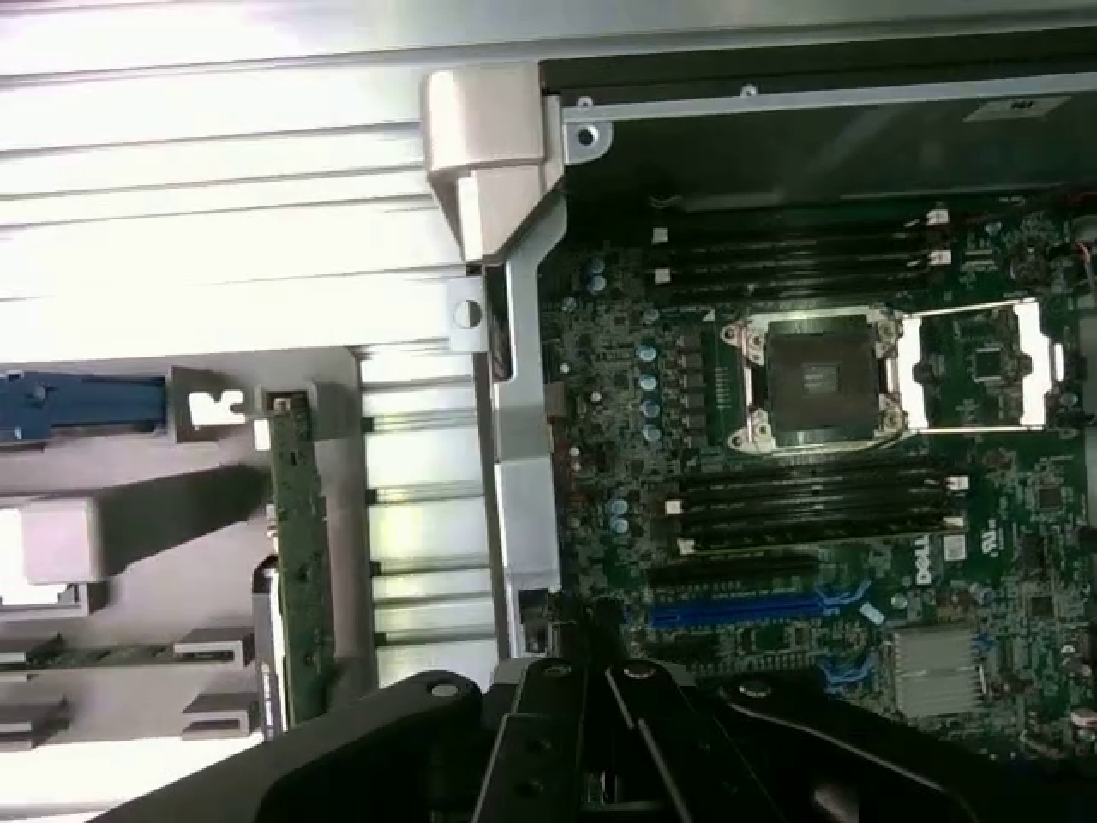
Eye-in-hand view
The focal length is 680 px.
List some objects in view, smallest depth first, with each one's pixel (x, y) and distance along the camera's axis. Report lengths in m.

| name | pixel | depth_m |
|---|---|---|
| blue plastic part | [33, 405] | 0.240 |
| black RAM slot | [710, 227] | 0.349 |
| black RAM slot | [713, 266] | 0.350 |
| black RAM slot | [849, 247] | 0.352 |
| black RAM slot | [885, 283] | 0.352 |
| black RAM slot | [784, 280] | 0.352 |
| open metal computer case | [782, 352] | 0.352 |
| black RAM slot | [768, 564] | 0.354 |
| blue plastic part | [816, 604] | 0.355 |
| black RAM slot | [837, 523] | 0.355 |
| black RAM slot | [827, 530] | 0.355 |
| black RAM slot | [849, 504] | 0.355 |
| green computer motherboard | [842, 444] | 0.355 |
| black RAM slot | [821, 486] | 0.355 |
| black RAM slot | [875, 468] | 0.355 |
| blue plastic part | [833, 676] | 0.358 |

